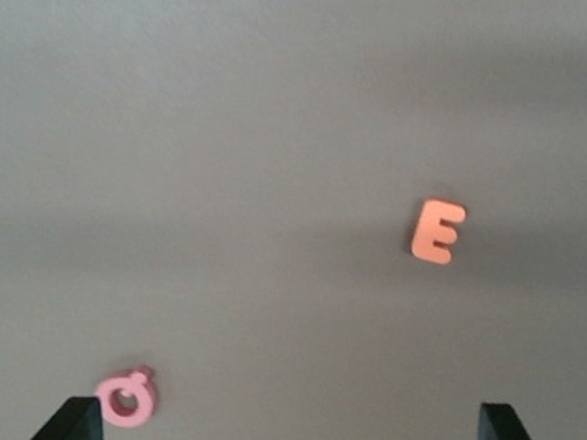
A tray lid slides in from the camera's right side. Which is hidden last: the pink letter near (127, 399) or the orange letter near (436, 231)? the pink letter
Which side edge of the image does the orange letter near (436, 231) fail to be nearer to than the pink letter near (127, 399), left or right? left
